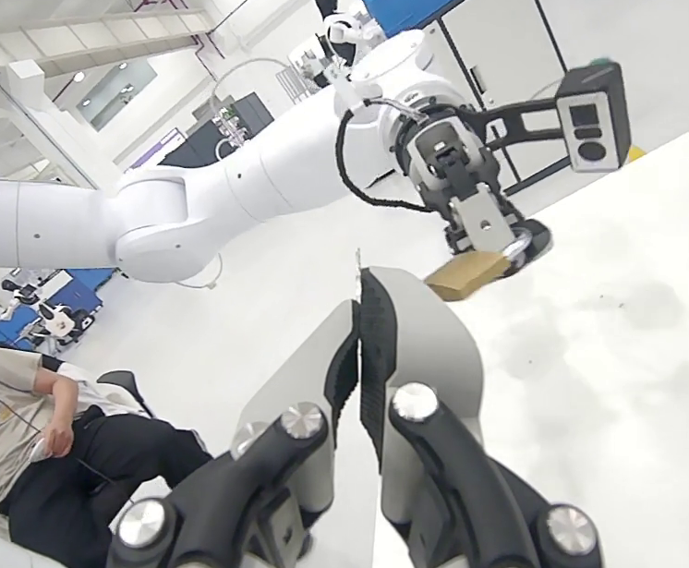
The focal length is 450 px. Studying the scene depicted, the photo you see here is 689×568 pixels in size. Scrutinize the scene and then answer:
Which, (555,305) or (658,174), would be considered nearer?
(555,305)

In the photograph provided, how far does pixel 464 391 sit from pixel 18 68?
5323 mm

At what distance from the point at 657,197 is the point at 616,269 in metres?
0.107

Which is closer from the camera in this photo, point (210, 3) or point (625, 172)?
point (625, 172)

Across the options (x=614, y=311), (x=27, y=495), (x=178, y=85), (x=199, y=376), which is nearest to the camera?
(x=614, y=311)

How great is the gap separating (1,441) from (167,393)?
1.737 m

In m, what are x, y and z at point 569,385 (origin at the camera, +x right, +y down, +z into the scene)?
(0.178, 0.078, 0.346)

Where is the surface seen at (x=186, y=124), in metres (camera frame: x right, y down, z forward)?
(-1.888, -1.952, 5.300)

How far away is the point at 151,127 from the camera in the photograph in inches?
207.65

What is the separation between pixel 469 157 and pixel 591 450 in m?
0.213

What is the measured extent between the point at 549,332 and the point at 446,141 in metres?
0.219

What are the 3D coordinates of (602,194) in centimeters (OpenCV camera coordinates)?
(29.9, -10.5, 51.0)

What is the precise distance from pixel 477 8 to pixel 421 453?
187.3 centimetres

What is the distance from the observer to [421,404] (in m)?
0.081

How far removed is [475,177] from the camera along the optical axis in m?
0.276

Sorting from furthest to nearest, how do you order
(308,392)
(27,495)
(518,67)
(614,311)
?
(518,67) > (27,495) > (614,311) > (308,392)

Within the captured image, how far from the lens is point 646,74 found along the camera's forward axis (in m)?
2.158

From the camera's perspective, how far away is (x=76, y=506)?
1163 millimetres

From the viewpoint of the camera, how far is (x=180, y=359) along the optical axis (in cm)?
317.4

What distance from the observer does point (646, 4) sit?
290.5cm

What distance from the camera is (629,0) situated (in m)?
3.186

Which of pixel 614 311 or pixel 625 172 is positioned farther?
pixel 625 172

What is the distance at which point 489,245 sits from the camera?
0.923ft
